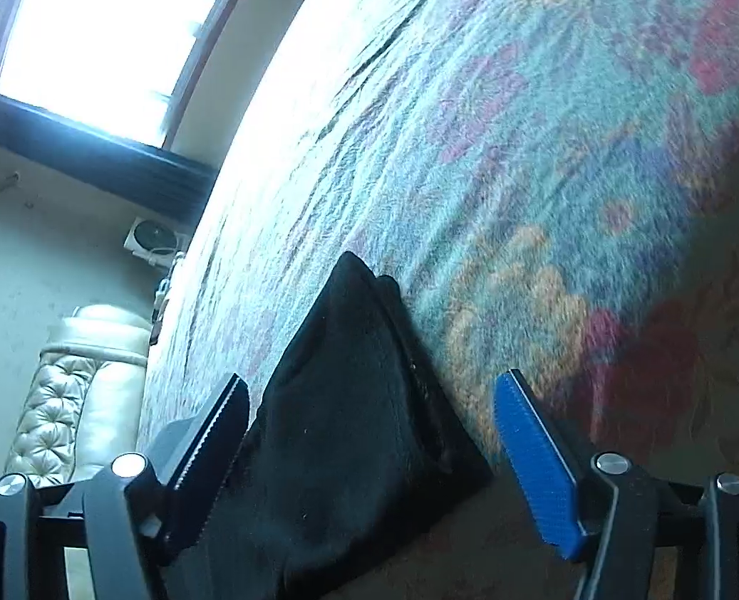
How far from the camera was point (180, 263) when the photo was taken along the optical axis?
256.3 centimetres

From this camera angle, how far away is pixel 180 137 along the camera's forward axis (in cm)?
315.8

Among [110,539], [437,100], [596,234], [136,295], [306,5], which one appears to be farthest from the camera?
[136,295]

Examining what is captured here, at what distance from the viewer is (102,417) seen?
1644mm

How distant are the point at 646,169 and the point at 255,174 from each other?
0.746m

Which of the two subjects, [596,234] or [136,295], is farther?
[136,295]

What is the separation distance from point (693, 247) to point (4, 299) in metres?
3.118

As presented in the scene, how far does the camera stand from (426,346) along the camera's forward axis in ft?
0.624

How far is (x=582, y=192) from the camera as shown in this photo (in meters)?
0.131

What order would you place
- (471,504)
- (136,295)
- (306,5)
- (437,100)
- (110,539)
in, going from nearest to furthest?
(110,539)
(471,504)
(437,100)
(306,5)
(136,295)

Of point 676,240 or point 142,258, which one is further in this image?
point 142,258

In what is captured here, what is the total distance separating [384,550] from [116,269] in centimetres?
326.6

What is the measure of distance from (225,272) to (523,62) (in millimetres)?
613

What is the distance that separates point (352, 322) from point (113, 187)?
140.52 inches

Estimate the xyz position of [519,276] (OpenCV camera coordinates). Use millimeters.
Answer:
(54, -8, 151)

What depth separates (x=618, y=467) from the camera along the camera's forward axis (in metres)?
0.071

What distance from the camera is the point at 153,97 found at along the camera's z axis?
9.869 ft

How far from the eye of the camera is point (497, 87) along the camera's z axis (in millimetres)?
184

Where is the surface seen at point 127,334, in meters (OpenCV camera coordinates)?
(-1.279, 0.206, 2.067)

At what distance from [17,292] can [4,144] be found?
4.862ft

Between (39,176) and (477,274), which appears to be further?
(39,176)

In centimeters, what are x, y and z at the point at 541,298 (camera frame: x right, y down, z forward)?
(5.8, 0.0, 14.1)

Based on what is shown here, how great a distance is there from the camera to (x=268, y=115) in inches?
36.34
